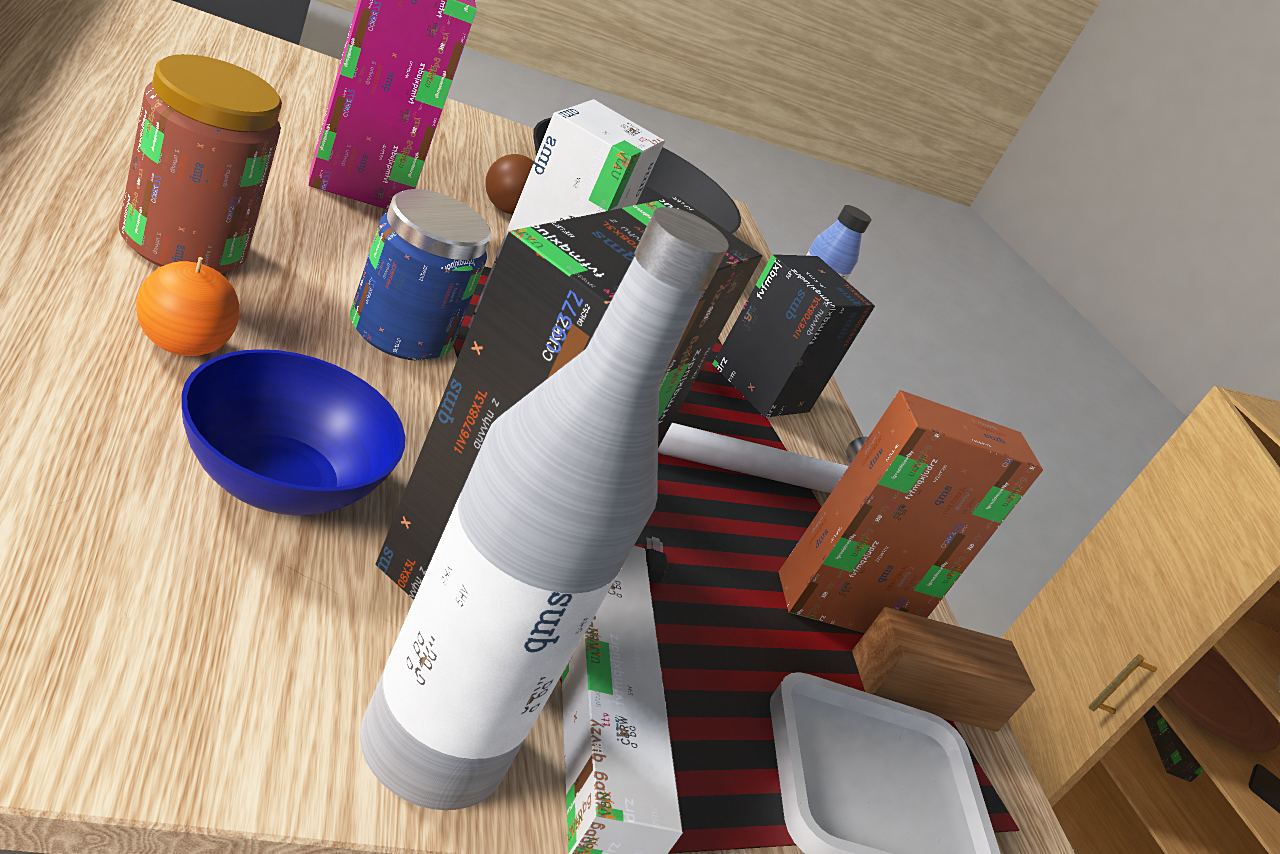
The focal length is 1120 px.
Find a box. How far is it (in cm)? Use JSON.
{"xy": [619, 728], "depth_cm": 56.6}
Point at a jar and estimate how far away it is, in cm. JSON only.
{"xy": [200, 162], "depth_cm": 73.3}
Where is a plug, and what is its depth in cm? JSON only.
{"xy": [655, 559], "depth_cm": 72.5}
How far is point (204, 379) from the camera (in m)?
0.64
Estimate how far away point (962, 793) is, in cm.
68.2
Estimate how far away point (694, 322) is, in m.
0.61
